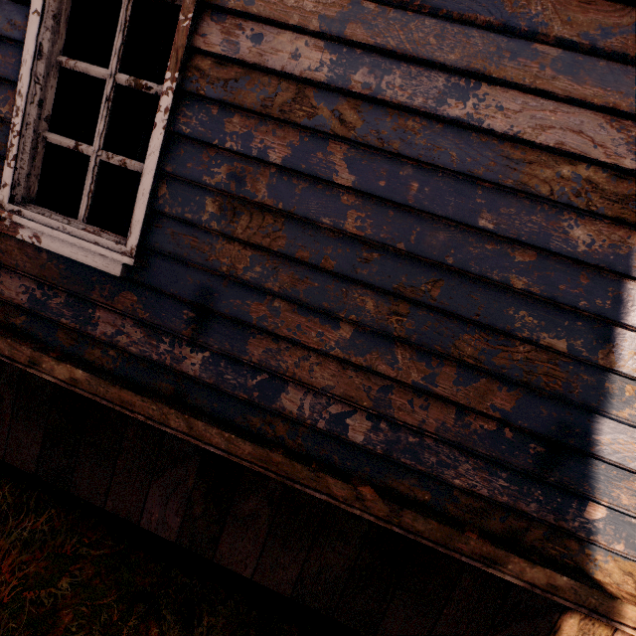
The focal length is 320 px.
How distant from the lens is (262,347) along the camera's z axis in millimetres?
1796

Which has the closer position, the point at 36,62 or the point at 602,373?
the point at 602,373

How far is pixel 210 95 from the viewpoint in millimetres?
1671

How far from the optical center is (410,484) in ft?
5.74

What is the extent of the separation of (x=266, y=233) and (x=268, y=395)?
0.90 metres

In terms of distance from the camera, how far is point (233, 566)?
2123mm

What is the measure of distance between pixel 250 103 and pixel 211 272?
2.96ft

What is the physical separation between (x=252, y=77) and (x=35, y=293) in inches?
72.4

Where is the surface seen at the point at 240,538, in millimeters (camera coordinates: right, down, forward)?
(-506, 1445, 2088)

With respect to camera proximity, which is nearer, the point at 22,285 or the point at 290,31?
the point at 290,31

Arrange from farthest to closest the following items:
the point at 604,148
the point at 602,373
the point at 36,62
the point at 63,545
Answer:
the point at 63,545
the point at 36,62
the point at 602,373
the point at 604,148

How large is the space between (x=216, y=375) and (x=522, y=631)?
233cm

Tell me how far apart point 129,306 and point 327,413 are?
1.33 meters

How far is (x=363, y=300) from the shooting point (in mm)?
1678

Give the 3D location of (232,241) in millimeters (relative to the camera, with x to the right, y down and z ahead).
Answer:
(-476, -421, 1762)

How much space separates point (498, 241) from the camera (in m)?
1.55

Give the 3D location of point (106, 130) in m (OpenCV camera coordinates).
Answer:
(-1.24, -1.10, 1.87)

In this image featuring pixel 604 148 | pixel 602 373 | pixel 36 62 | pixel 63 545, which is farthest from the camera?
pixel 63 545

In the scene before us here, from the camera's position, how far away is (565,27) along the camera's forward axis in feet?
4.58

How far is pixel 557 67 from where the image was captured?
56.0 inches

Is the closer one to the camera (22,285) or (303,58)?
(303,58)

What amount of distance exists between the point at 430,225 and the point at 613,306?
92cm

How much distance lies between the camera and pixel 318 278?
1.71 m
